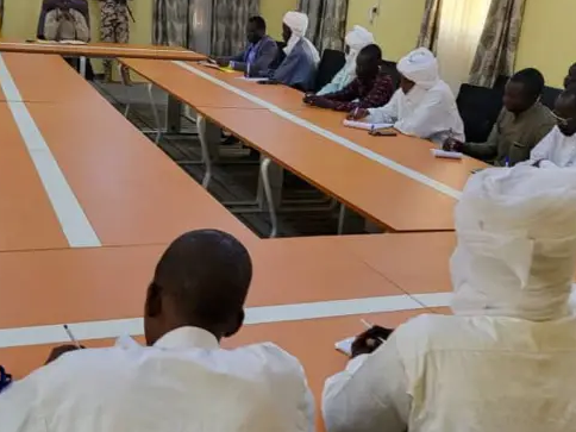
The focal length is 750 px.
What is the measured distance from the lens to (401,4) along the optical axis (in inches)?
315

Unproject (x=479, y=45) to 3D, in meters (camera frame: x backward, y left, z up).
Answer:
(-6.71, -1.66, 1.48)

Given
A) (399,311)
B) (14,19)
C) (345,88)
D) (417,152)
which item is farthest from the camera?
(14,19)

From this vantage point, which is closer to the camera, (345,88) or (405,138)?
(405,138)

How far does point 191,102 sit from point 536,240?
369cm

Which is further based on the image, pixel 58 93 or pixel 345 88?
pixel 345 88

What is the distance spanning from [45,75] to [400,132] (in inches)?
96.6

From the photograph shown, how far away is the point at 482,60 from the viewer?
21.8 ft

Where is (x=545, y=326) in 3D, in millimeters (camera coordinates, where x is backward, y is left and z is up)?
(-1217, -408, -177)

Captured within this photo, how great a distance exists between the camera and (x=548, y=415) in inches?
46.6

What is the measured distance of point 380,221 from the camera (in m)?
2.66

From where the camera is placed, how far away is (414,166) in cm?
351

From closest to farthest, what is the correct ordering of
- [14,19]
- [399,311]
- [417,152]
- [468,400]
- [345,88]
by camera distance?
1. [468,400]
2. [399,311]
3. [417,152]
4. [345,88]
5. [14,19]

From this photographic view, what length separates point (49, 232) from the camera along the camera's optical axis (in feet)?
7.12

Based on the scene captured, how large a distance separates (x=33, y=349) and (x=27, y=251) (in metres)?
0.57

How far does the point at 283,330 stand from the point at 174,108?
5405 mm

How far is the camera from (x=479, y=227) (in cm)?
122

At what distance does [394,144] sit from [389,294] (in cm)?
203

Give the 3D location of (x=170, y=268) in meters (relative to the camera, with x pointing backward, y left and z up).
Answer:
(-1.17, 0.19, -0.08)

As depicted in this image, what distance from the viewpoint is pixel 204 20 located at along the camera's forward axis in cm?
989

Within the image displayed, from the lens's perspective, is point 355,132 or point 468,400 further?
point 355,132

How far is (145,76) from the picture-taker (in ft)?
18.8

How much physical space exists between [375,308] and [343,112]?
307 cm
